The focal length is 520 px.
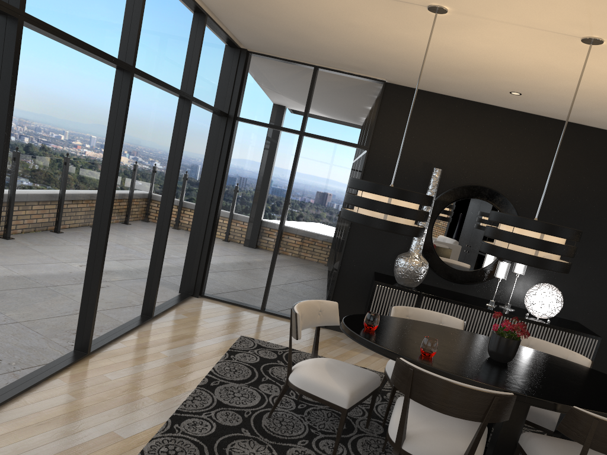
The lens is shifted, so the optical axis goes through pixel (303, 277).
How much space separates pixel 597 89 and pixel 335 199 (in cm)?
263

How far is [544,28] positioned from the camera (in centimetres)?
299

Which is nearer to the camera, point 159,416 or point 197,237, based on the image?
point 159,416

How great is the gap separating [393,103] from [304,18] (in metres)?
1.85

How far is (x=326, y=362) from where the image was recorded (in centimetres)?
356

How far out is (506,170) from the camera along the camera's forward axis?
17.9 ft

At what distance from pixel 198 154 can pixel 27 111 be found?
257 cm

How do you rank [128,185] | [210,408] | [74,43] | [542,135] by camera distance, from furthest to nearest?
1. [542,135]
2. [128,185]
3. [210,408]
4. [74,43]

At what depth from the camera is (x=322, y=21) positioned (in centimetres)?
385

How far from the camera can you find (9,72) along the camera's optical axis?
7.84ft

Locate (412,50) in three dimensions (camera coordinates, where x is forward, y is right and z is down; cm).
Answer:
(407, 85, -177)

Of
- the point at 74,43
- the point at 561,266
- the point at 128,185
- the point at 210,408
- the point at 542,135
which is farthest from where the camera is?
the point at 542,135

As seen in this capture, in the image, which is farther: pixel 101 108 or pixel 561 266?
pixel 101 108

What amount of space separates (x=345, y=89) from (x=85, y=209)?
126 inches

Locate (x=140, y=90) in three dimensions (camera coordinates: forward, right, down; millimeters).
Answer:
(3699, -1154, -1320)

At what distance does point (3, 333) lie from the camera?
2881 millimetres

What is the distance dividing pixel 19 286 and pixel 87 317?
34.0 inches

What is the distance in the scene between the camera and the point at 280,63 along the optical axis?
5.54 metres

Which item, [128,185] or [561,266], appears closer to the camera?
[561,266]

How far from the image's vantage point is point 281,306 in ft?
19.7

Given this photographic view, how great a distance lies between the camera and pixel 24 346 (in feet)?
10.2

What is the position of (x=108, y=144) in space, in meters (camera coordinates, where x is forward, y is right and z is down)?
(3.47, -1.29, -0.88)

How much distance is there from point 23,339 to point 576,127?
17.3 feet
